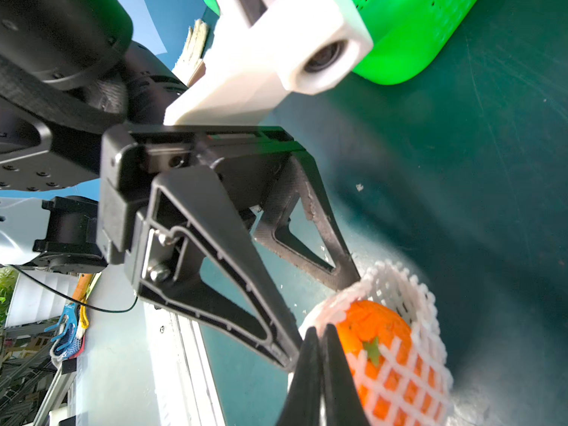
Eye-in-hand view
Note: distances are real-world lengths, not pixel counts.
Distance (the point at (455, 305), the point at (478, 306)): 12 mm.
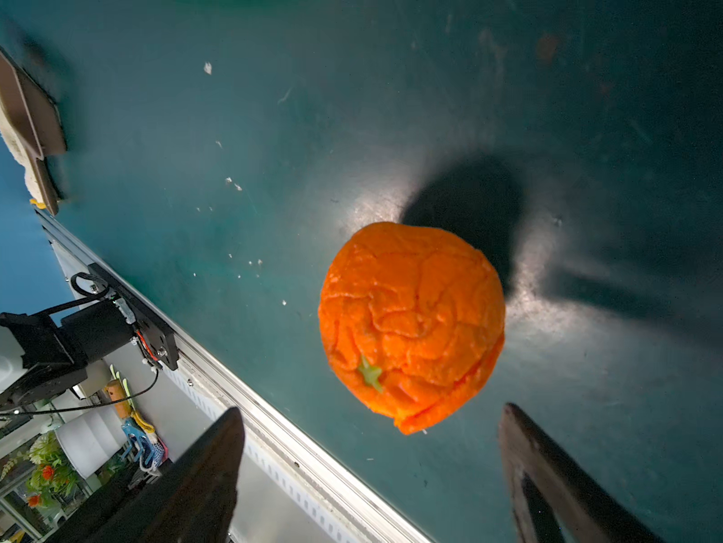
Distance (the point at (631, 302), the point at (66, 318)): 524 mm.
